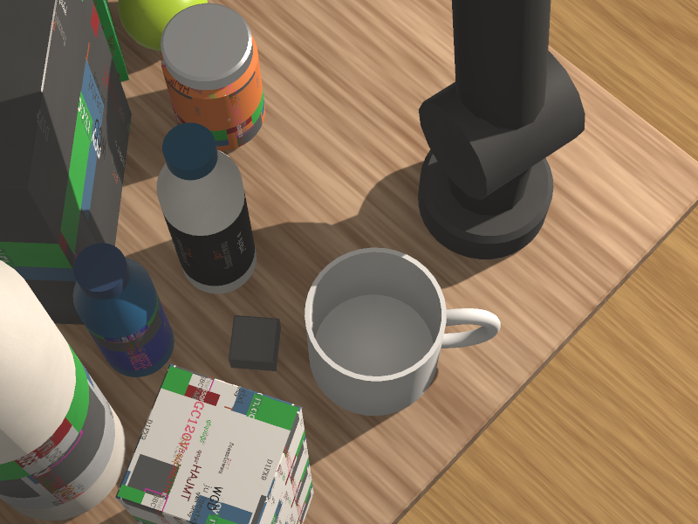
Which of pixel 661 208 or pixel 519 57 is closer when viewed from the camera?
pixel 519 57

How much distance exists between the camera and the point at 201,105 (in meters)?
0.80

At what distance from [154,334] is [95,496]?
0.11 meters

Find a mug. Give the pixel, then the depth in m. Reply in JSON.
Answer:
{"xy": [382, 330], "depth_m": 0.815}

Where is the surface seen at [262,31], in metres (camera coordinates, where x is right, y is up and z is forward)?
(-0.065, 0.171, 0.909)

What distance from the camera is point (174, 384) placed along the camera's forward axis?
59.1cm

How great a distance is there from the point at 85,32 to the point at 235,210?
14.0 cm

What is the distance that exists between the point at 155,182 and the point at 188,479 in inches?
13.14

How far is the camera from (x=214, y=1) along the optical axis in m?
0.92

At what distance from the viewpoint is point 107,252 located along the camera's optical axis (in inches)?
27.35

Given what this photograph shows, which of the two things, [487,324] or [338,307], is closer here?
[487,324]

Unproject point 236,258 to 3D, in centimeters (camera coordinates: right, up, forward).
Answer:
(-7.3, 0.2, 78.8)

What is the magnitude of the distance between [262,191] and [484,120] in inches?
8.21

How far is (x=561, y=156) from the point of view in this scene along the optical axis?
868mm

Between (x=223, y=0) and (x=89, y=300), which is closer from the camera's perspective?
(x=89, y=300)

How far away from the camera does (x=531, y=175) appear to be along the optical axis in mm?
824

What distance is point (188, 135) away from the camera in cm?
68.8

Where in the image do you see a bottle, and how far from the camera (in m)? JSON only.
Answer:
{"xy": [121, 311], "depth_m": 0.711}

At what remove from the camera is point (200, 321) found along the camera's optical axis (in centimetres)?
82.2
